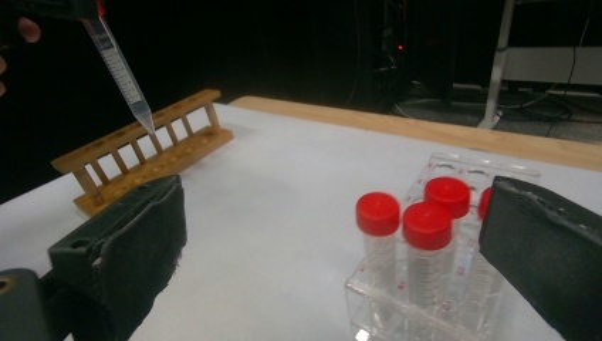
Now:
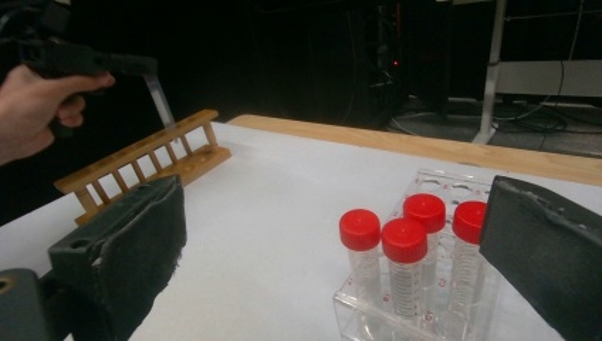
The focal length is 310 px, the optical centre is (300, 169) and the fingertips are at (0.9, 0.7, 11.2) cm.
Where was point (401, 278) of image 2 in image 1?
[421, 265]
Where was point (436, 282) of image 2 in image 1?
[454, 270]
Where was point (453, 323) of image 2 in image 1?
[470, 312]
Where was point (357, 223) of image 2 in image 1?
[375, 207]
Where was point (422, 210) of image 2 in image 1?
[445, 194]
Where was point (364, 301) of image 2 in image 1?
[377, 289]
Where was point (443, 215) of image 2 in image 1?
[468, 199]
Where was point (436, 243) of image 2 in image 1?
[457, 230]
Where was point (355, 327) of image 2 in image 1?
[365, 314]
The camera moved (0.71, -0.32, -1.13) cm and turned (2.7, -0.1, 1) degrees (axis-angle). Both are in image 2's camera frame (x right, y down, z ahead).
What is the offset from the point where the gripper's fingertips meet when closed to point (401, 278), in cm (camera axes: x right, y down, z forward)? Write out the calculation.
Match in image 1: (421, 265)
Lens distortion: small
With the camera's turn undone = (421, 265) rotated by (-2.7, 0.1, -1) degrees = (425, 279)
Parallax in x = 425 − 401 = 24 px
Pixels from centre = 425 − 300 = 125 px
Depth = (focal length × move right − pixels from centre × move ahead) ÷ parallax = (310 × 0.71 − 125 × (-1.13)) ÷ 24 = (220.1 − (-141.25)) ÷ 24 = 361.35 ÷ 24 = 15.1 cm
Right of the camera = (x − centre x) × depth ÷ focal length = (401 − 300) × 15.1 ÷ 310 = 4.9 cm
Down from the camera = (y − centre y) × depth ÷ focal length = (278 − 169) × 15.1 ÷ 310 = 5.3 cm
From the fingertips = (right, down, depth) − fingertips = (4.9, 5.3, 15.1) − (0.9, 0.7, 11.2) = (4.0, 4.6, 3.9) cm
Would closing now pinch that exact spot? no
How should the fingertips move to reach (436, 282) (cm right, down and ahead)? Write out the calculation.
Match in image 1: (454, 270)
Lens distortion: small
With the camera's turn undone = (454, 270) rotated by (-2.7, 0.1, -1) degrees = (459, 284)
Parallax in x = 459 − 436 = 23 px
Pixels from centre = 459 − 300 = 159 px
Depth = (focal length × move right − pixels from centre × move ahead) ÷ parallax = (310 × 0.71 − 159 × (-1.13)) ÷ 23 = (220.1 − (-179.67)) ÷ 23 = 399.77 ÷ 23 = 17.4 cm
Right of the camera = (x − centre x) × depth ÷ focal length = (436 − 300) × 17.4 ÷ 310 = 7.6 cm
Down from the camera = (y − centre y) × depth ÷ focal length = (282 − 169) × 17.4 ÷ 310 = 6.3 cm
From the fingertips = (right, down, depth) − fingertips = (7.6, 6.3, 17.4) − (0.9, 0.7, 11.2) = (6.7, 5.6, 6.2) cm
Would closing now pinch that exact spot? no
